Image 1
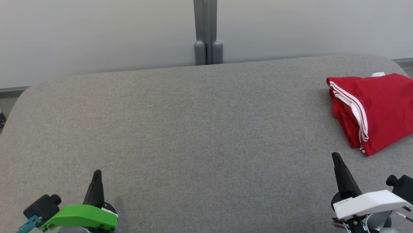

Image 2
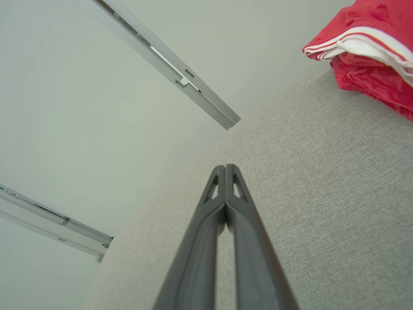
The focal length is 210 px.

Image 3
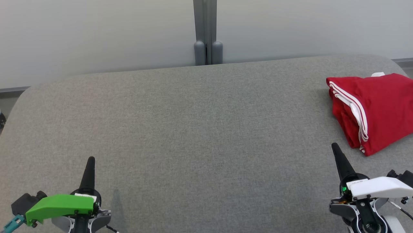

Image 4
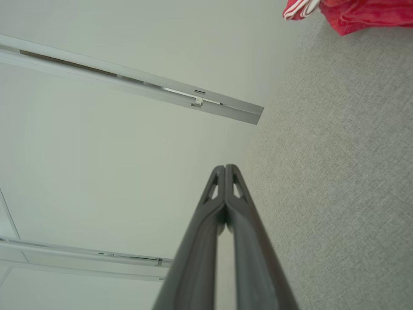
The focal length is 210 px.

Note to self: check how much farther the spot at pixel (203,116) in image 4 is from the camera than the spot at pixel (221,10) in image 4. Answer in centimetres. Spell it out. twenty centimetres
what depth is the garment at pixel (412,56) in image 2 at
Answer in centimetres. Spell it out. fifteen centimetres
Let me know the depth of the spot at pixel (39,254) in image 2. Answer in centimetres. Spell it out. one hundred fifteen centimetres
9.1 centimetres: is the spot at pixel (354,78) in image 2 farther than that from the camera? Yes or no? yes
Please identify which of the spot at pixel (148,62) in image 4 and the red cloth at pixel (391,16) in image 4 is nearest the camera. the red cloth at pixel (391,16) in image 4
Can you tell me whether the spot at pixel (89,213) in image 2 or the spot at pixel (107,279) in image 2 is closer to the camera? the spot at pixel (107,279) in image 2
